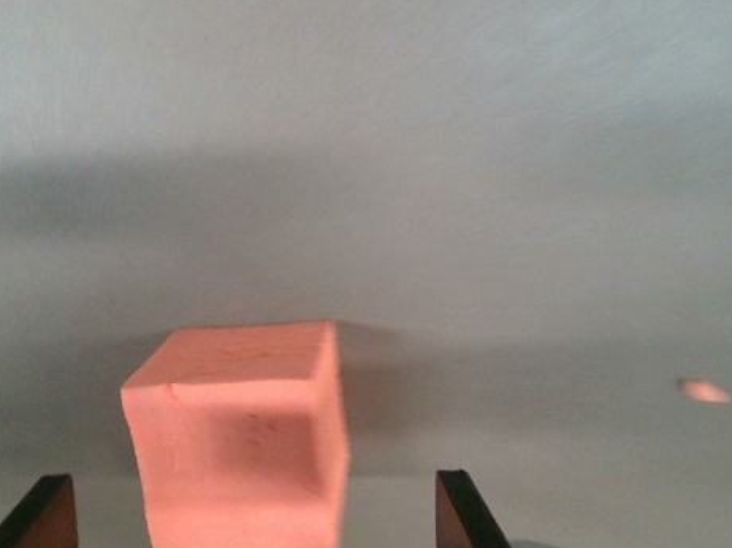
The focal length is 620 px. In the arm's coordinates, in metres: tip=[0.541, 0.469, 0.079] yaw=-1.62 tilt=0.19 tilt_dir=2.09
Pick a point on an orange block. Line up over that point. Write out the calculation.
Orange block: at (238, 437)
Where the gripper would land: (265, 457)
Error right in the picture ≈ -0.008 m
Error up in the picture ≈ 0.006 m
Picture right, in the arm's axes = (cos(yaw), sin(yaw)) = (cos(-1.62), sin(-1.62)) = (-0.049, -0.999)
Picture up, in the arm's axes = (-sin(yaw), cos(yaw)) = (0.999, -0.049)
Move = error right · picture right + error up · picture up = -0.008 · (-0.049, -0.999) + 0.006 · (0.999, -0.049) = (0.006, 0.008) m
Target = tip + move = (0.541, 0.469) + (0.006, 0.008) = (0.547, 0.477) m
Distance to move = √(0.006² + 0.008²) = 0.010 m
Lined up already (within 0.02 m)? 0.010 < 0.02, so yes
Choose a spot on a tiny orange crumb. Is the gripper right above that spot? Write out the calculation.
Tiny orange crumb: at (705, 391)
Where the gripper would land: (265, 457)
Error right in the picture ≈ 0.149 m
Error up in the picture ≈ -0.003 m
Picture right, in the arm's axes = (cos(yaw), sin(yaw)) = (cos(-1.62), sin(-1.62)) = (-0.049, -0.999)
Picture up, in the arm's axes = (-sin(yaw), cos(yaw)) = (0.999, -0.049)
Move = error right · picture right + error up · picture up = 0.149 · (-0.049, -0.999) + (-0.003) · (0.999, -0.049) = (-0.010, -0.149) m
Target = tip + move = (0.541, 0.469) + (-0.010, -0.149) = (0.531, 0.320) m
Distance to move = √((-0.010)² + (-0.149)²) = 0.149 m
Lined up (within 0.02 m)? 0.149 ≥ 0.02, so no
